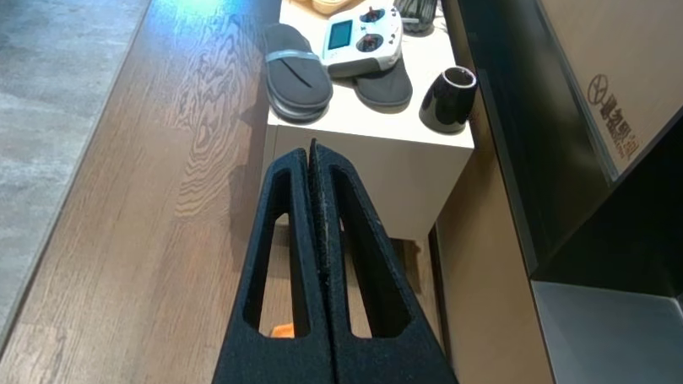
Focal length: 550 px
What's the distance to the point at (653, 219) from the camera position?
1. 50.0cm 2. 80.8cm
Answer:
2.
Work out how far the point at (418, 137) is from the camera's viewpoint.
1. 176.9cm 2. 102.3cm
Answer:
2.
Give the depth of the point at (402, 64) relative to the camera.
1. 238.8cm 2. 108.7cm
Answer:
2.
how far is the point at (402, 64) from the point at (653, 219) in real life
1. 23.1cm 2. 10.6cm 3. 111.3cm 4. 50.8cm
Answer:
4.
